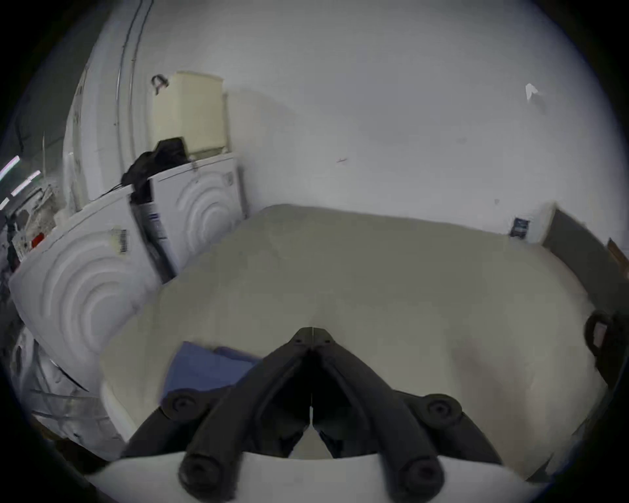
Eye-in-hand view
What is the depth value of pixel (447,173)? The depth at pixel (447,173) is 709 millimetres.
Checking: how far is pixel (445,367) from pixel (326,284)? Pixel (445,367) and pixel (326,284) are 361 millimetres apart.
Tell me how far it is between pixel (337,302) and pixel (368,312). The 3D distance between pixel (337,302) and pixel (368,312) comes to 79 millimetres.
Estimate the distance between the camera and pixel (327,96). From where the picture was taken, pixel (327,96) is about 666 millimetres away.
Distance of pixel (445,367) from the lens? The estimated depth of pixel (445,367) from the camera is 266 millimetres.
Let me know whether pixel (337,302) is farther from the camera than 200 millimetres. yep
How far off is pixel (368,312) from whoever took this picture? The distance from the camera to pixel (368,312) is 413 millimetres.
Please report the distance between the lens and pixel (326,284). From where the picture was taken, pixel (326,284) is about 503 millimetres away.
